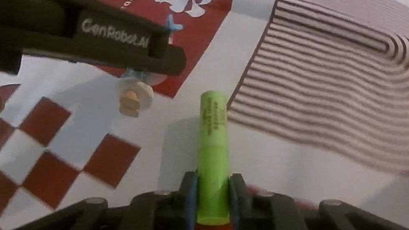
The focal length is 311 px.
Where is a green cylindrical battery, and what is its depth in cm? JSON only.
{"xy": [213, 152], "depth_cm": 14.1}
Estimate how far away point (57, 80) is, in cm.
23.0
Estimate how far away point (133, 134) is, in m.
0.205
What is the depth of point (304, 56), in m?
0.237
